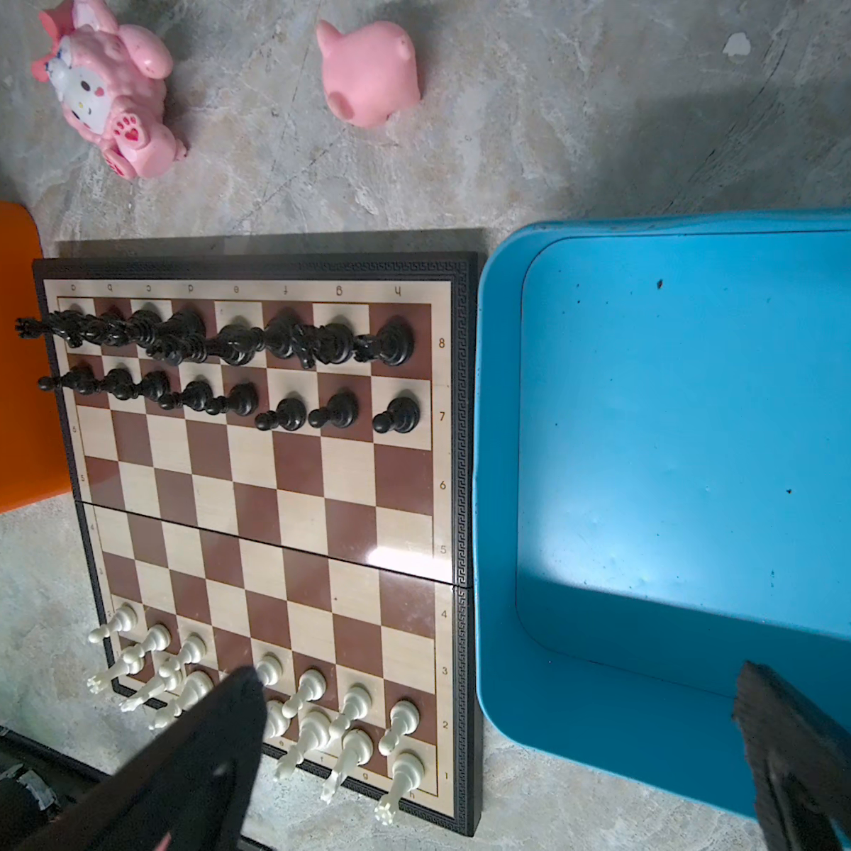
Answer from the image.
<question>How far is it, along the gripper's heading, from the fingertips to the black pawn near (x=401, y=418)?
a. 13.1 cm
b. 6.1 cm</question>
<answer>a. 13.1 cm</answer>
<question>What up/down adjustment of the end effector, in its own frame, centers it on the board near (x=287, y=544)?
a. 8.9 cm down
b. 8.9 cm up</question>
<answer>a. 8.9 cm down</answer>
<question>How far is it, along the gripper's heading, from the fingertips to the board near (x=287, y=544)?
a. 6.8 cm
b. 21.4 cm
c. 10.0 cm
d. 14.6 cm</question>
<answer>d. 14.6 cm</answer>
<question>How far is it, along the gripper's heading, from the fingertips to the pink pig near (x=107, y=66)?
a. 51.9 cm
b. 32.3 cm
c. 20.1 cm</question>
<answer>c. 20.1 cm</answer>
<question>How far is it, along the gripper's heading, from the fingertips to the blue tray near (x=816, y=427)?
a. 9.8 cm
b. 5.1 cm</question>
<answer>a. 9.8 cm</answer>
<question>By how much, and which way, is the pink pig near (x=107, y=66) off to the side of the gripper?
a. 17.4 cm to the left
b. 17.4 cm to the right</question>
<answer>a. 17.4 cm to the left</answer>
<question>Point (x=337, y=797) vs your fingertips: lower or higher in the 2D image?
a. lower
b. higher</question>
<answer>a. lower</answer>
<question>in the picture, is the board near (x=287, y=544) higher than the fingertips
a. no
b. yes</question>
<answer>b. yes</answer>
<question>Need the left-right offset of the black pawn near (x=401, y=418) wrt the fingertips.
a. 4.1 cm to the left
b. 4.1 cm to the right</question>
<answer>a. 4.1 cm to the left</answer>
